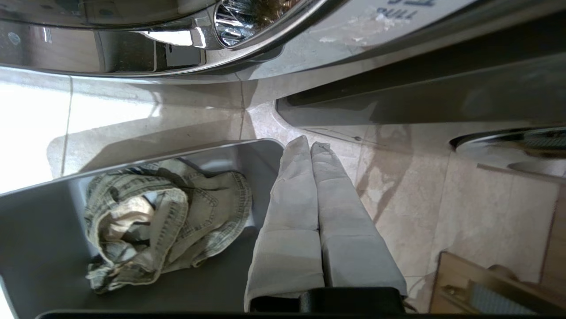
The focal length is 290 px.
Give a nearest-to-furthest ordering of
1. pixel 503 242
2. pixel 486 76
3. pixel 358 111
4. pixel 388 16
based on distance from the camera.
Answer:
pixel 388 16
pixel 486 76
pixel 358 111
pixel 503 242

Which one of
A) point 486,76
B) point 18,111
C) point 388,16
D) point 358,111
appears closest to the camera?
point 388,16

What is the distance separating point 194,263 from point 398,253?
61.1cm

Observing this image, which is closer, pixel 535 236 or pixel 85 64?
pixel 85 64

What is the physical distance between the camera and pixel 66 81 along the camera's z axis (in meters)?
0.541

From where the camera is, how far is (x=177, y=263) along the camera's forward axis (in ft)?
1.942

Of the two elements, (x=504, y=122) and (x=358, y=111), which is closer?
(x=504, y=122)

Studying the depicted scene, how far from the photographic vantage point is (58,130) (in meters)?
0.547

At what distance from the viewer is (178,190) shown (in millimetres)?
547

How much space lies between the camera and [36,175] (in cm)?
53.8

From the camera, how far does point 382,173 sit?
32.36 inches

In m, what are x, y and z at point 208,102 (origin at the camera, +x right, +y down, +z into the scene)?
(-0.164, -0.136, 0.635)

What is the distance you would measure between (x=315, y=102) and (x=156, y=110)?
34.7 centimetres

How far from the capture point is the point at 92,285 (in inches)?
21.74

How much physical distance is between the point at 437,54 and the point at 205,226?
20.80 inches

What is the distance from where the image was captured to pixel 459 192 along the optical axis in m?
0.939

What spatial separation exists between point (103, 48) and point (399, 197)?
822mm

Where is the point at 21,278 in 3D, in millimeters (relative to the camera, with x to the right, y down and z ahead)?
(-331, 144, 361)

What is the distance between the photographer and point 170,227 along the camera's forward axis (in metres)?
0.575

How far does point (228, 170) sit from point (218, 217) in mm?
106

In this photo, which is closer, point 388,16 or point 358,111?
point 388,16

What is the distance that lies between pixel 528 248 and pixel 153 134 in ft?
4.514

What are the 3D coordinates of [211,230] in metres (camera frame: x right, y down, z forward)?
(-0.155, 0.142, 0.623)
